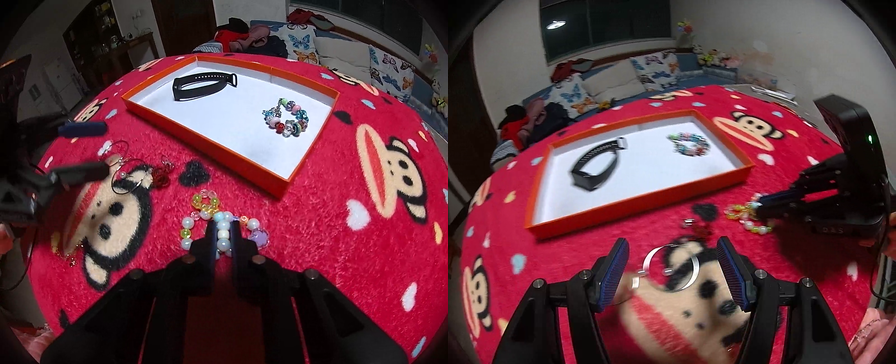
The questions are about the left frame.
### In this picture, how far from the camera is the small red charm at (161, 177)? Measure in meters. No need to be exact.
The depth is 0.17 meters.

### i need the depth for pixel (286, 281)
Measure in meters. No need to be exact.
About 0.06 meters.

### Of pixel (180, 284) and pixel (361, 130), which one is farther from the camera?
Pixel (361, 130) is the farther one.

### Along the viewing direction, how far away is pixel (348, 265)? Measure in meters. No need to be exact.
Approximately 0.10 meters.

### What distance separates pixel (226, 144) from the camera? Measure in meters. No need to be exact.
About 0.18 meters from the camera.

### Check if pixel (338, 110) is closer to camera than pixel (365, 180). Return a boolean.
False

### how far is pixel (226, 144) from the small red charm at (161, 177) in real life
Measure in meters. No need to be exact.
Approximately 0.08 meters.

